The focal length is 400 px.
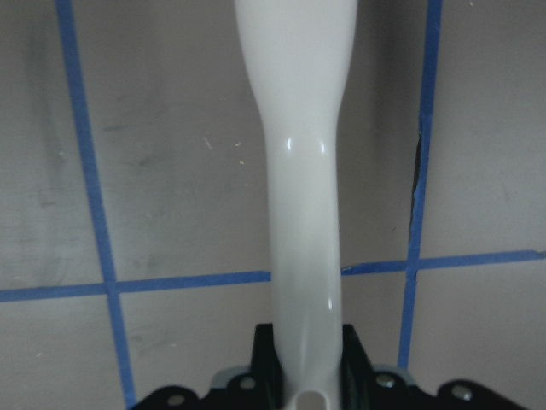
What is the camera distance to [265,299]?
1.048 feet

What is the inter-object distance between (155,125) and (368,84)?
147 millimetres

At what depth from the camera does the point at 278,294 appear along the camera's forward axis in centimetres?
13.2

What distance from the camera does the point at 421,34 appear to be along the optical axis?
0.863 feet

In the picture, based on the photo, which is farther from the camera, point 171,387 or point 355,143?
point 355,143

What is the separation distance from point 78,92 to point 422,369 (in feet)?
1.172

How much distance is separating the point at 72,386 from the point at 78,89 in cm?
24.0

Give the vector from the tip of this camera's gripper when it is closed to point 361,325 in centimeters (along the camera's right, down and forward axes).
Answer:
(6.2, 4.4, 17.6)

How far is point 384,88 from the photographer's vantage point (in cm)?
27.2

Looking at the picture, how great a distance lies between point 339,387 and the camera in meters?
0.132

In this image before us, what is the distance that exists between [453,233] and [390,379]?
23.4 centimetres

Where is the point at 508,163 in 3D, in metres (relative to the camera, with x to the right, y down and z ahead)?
(0.179, -0.033, 0.302)

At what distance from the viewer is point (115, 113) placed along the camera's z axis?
10.34 inches

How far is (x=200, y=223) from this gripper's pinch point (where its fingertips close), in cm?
15.5

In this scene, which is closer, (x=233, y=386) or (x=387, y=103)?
(x=233, y=386)

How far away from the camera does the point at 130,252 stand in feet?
0.968

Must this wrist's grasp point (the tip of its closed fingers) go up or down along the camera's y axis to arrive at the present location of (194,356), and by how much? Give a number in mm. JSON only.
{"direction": "down", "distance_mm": 67}

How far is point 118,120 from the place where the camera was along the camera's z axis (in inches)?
10.41

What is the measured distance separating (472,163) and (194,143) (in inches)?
8.13

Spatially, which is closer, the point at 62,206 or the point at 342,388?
the point at 342,388

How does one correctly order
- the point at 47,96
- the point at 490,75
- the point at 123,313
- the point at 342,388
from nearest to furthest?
1. the point at 342,388
2. the point at 47,96
3. the point at 490,75
4. the point at 123,313

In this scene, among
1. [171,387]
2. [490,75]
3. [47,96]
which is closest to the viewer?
[171,387]

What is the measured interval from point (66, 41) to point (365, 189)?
0.732 ft

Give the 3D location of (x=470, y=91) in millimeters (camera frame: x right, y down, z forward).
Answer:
(139, -81, 280)

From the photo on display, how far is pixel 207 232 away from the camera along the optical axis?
296mm

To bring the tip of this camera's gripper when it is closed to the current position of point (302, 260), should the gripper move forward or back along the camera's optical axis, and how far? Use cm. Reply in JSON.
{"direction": "back", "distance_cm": 3.4}

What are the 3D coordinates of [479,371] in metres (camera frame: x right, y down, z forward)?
(0.191, 0.154, 0.366)
